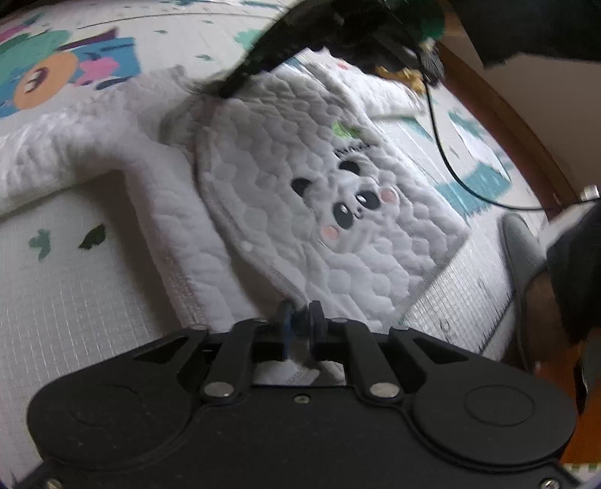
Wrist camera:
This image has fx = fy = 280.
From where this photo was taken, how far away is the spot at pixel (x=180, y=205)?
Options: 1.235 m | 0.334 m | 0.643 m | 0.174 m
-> 0.174 m
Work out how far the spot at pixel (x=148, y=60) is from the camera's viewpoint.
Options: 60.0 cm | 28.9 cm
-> 28.9 cm
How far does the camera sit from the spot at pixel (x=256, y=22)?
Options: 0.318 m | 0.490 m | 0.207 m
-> 0.490 m
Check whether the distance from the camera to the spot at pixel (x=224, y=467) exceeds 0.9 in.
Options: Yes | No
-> Yes
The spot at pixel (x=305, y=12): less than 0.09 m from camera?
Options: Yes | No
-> No
